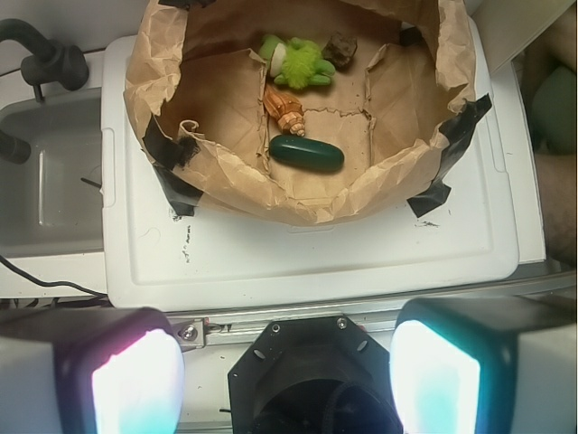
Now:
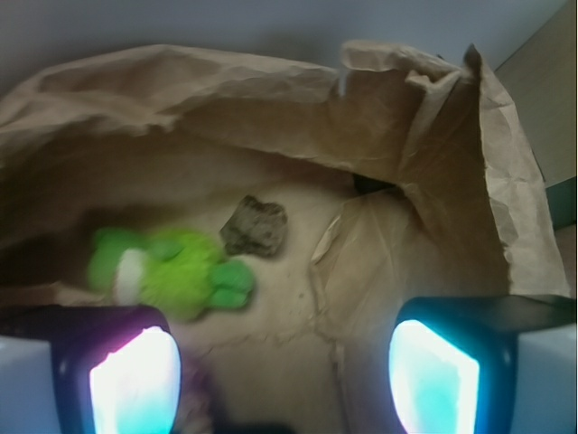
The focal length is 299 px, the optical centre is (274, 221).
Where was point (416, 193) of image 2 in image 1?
[427, 32]
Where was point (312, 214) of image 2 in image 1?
[372, 54]
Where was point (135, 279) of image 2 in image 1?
[281, 56]
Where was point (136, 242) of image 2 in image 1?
[282, 42]
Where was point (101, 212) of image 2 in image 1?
[263, 32]
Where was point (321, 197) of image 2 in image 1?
[379, 46]
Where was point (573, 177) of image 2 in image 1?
[528, 45]
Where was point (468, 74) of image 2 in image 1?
out of view
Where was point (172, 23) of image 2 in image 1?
out of view
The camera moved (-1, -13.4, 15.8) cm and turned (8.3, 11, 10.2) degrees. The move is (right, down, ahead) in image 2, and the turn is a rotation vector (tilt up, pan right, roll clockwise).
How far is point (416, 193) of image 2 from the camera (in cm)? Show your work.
Same point in image 1: (427, 32)
Lens distortion: too large to triangulate
Depth ≈ 13.7 cm
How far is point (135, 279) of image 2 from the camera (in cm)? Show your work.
Same point in image 1: (281, 56)
Lens distortion: small
With the camera's turn undone = (281, 56) rotated by (-8.3, -11, -10.2) degrees = (200, 112)
Parallax in y = 112 - 279 = -167 px
Pixels from centre = 112 - 221 = -109 px
Depth = (focal length × move down - pixels from centre × move ahead) / parallax = (299 × (-13.4) - (-109) × 15.8) / (-167) = (-4006.6 - (-1722.2)) / (-167) = -2284.4 / (-167) = 13.7 cm
